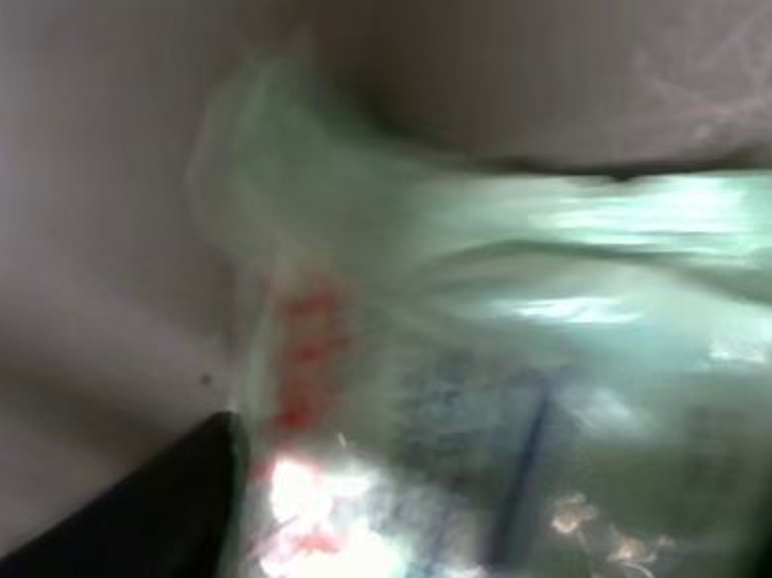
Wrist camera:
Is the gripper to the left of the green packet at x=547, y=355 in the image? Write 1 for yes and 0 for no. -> 1
